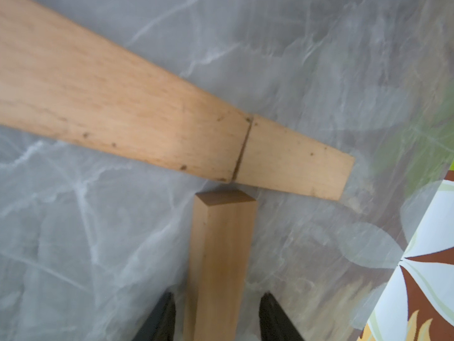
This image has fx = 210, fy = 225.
up or down, gripper frame, gripper line to the plain plank near (224, 212), how far
0.042m up.

Looking at the image, how far left or right of the fingertips is the plain plank near (224, 212)?
0.003m to the right.

how far till the fingertips are even with the plain plank near (224, 212)
0.007m.

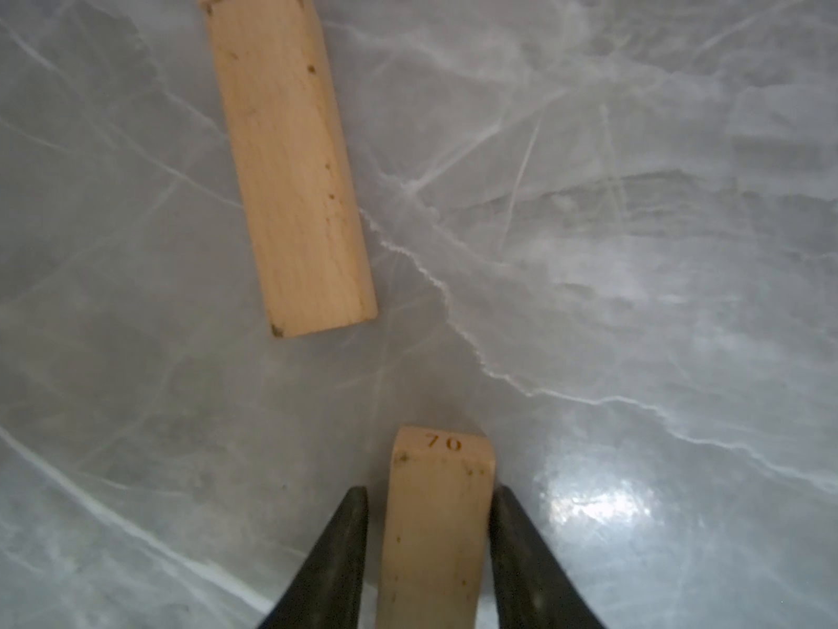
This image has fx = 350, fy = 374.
up or down, gripper frame, gripper line to the plain wooden block near (440, 490), how far
0.014m up.

Looking at the image, how far left or right of the fingertips is the plain light-wood plank near (269, 53)?
0.036m to the left.

how far till the fingertips are even with the plain light-wood plank near (269, 53)
0.035m.

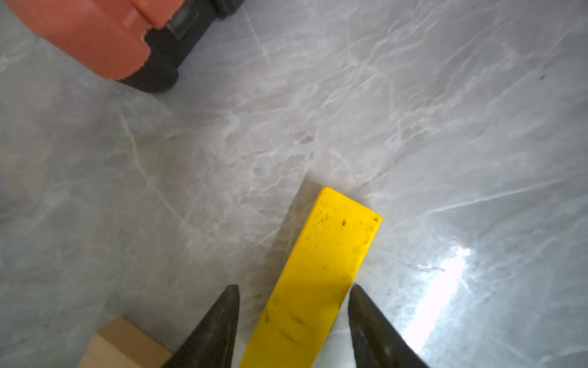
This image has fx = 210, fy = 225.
up or down, gripper frame, gripper line to the yellow block near (340, 229), how far
0.028m up.

Looking at the image, how far left or right of the fingertips is the yellow block near (340, 229)?
0.021m to the right.

how far till the fingertips are even with the yellow block near (340, 229)
0.012m.

